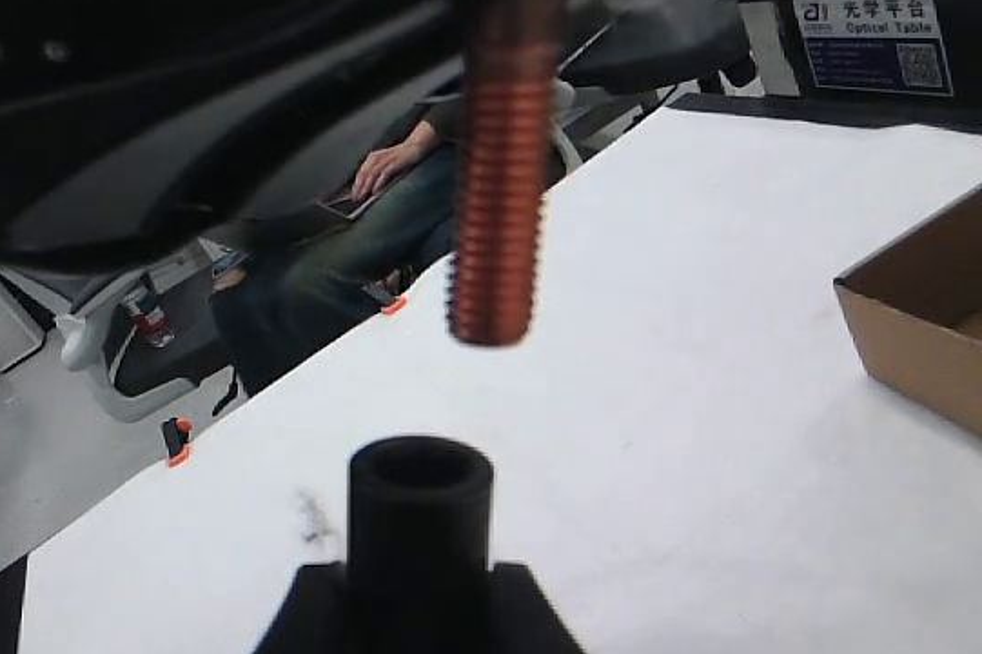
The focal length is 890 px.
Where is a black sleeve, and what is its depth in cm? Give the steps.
Location: (420, 578)
Opposite edges: (346, 585), (487, 587)
Size in the image = sqrt((487 - 346)^2 + (587 - 585)^2) = 141 px
Actual size: about 1.7 cm
Depth = focal length * actual size / size in the image = 890 * 1.7 / 141 = 10.7 cm
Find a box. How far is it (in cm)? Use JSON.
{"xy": [924, 326], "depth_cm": 31.1}
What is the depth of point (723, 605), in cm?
32.2
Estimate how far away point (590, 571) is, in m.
0.367
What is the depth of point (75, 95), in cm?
9.2
